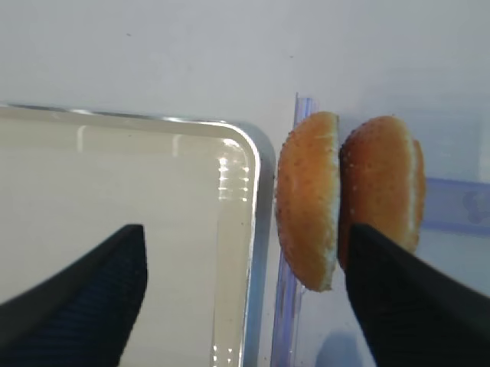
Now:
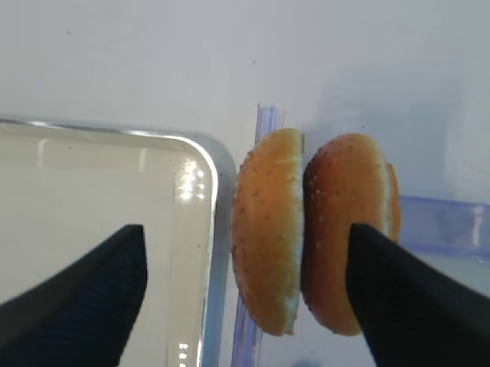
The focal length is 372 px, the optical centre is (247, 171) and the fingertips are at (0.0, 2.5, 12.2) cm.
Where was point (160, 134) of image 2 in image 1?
[203, 120]
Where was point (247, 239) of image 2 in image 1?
[291, 201]
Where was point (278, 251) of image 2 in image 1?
[318, 210]
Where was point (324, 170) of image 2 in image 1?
[357, 147]
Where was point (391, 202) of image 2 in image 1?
[417, 173]
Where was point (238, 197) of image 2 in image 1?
[282, 168]
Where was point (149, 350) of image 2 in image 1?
[198, 314]
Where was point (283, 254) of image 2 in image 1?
[322, 212]
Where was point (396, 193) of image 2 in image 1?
[421, 164]
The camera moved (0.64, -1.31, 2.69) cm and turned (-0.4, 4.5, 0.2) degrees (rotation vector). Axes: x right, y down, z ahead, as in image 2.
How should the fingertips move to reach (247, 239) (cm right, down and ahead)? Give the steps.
Match in image 1: (291, 201)
Lens distortion: small
With the camera's turn undone = (291, 201) rotated by (0.4, -4.5, -0.2) degrees = (262, 198)
Disparity in y = 198 − 239 = -41 px
Pixels from centre = 198 − 171 = 27 px
Depth = (focal length × move down − pixels from centre × move ahead) / disparity = (372 × (-1.31) − 27 × 2.69) / (-41) = (-487.32 − 72.63) / (-41) = -559.95 / (-41) = 13.7 cm
Right of the camera = (x − centre x) × depth / focal length = (247 − 247) × 13.7 / 372 = 0.0 cm
Down from the camera = (y − centre y) × depth / focal length = (239 − 171) × 13.7 / 372 = 2.5 cm
Offset = (right, down, depth) − fingertips = (0.0, 2.5, 13.7) − (0.0, 2.5, 12.2) = (0.0, 0.0, 1.5) cm
Would the fingertips close on that exact spot? maybe
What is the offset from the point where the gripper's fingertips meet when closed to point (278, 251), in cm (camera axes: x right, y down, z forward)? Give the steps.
Match in image 1: (318, 210)
Lens distortion: small
With the camera's turn undone = (318, 210) rotated by (0.4, -4.5, -0.2) degrees = (288, 207)
Disparity in y = 207 − 251 = -44 px
Pixels from centre = 207 − 171 = 36 px
Depth = (focal length × move down − pixels from centre × move ahead) / disparity = (372 × (-1.31) − 36 × 2.69) / (-44) = (-487.32 − 96.84) / (-44) = -584.16 / (-44) = 13.3 cm
Right of the camera = (x − centre x) × depth / focal length = (278 − 247) × 13.3 / 372 = 1.1 cm
Down from the camera = (y − centre y) × depth / focal length = (251 − 171) × 13.3 / 372 = 2.9 cm
Offset = (right, down, depth) − fingertips = (1.1, 2.9, 13.3) − (0.0, 2.5, 12.2) = (1.1, 0.4, 1.1) cm
Would the fingertips close on that exact spot? maybe
